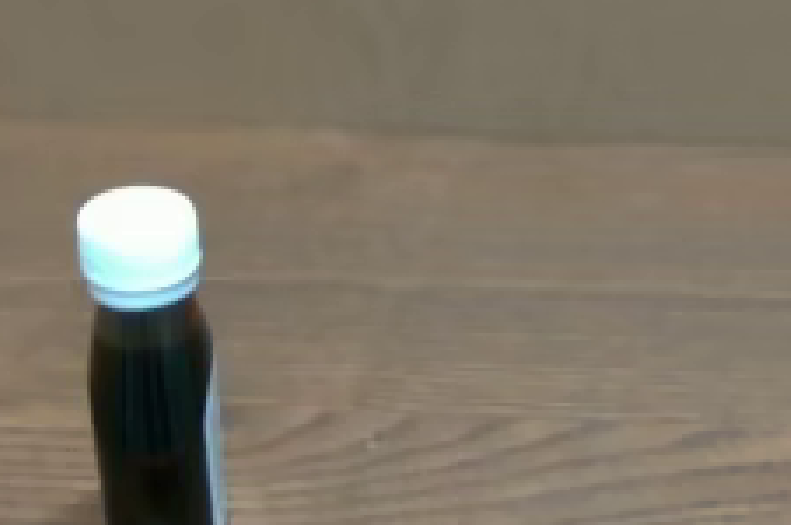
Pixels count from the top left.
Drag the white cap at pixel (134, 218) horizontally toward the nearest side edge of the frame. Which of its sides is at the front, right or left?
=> left
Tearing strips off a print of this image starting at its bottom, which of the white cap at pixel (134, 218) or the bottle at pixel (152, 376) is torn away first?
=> the bottle
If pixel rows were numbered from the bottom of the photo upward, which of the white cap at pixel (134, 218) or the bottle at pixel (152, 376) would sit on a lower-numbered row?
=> the bottle
